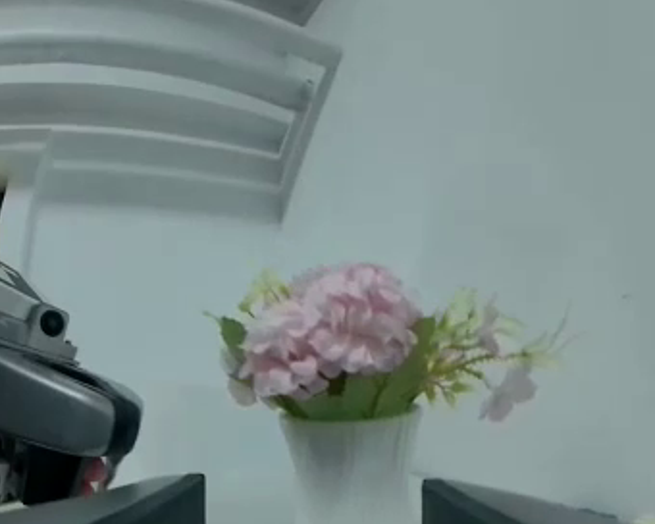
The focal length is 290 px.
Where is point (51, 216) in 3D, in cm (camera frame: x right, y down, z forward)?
(-91.6, -21.4, 77.4)

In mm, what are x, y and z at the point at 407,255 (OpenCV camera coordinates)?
(168, -17, 619)

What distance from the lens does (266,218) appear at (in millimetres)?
1223

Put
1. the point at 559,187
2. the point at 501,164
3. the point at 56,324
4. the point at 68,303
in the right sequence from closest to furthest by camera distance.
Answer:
the point at 56,324
the point at 559,187
the point at 501,164
the point at 68,303

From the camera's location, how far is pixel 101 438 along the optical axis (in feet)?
0.251

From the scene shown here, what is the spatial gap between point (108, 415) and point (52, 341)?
0.119 metres

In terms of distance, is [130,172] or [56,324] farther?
[130,172]

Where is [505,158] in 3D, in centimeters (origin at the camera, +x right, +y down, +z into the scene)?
(29.5, -18.4, 46.3)

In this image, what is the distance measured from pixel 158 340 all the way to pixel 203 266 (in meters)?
0.306

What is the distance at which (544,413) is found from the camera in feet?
1.086

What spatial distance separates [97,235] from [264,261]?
618 mm

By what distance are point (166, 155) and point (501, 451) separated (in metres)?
1.364

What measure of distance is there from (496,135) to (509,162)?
0.062m

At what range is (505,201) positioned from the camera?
0.454 metres

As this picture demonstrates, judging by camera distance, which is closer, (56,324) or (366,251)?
(56,324)

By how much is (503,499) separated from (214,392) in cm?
101.1

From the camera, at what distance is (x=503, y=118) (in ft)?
1.549

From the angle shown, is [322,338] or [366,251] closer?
[322,338]

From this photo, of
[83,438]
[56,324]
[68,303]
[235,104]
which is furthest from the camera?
[235,104]

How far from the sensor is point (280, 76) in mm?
1050

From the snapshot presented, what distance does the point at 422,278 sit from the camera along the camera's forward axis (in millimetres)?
574

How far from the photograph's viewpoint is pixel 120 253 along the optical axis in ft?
2.852

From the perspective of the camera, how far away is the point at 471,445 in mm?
408
